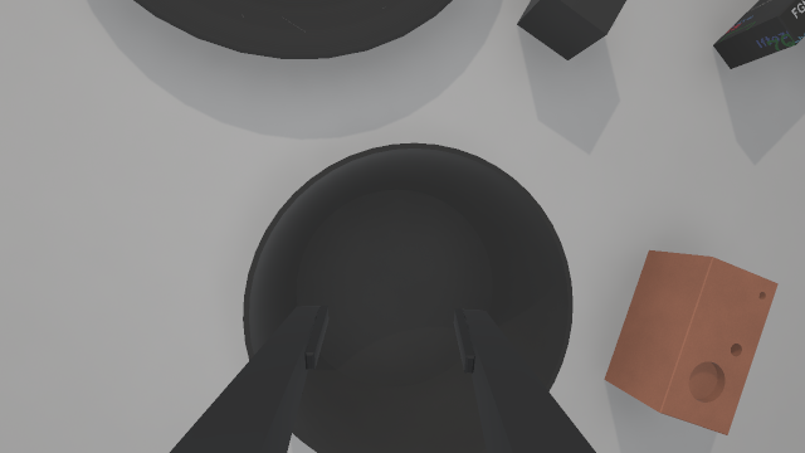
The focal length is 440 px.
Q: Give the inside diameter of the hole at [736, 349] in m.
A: 0.007 m
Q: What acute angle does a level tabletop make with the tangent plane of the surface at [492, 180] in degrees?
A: 86°
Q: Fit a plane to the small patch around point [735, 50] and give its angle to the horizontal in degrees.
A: 90°
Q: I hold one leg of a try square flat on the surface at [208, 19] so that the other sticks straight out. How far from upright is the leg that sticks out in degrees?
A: 25°
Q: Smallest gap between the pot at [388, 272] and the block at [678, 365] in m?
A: 0.070 m
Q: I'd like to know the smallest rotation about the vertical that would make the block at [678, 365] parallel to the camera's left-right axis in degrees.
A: 70°
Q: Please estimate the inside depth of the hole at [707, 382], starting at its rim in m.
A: 0.005 m
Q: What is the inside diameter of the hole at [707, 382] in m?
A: 0.022 m
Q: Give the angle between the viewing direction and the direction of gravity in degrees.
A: 9°
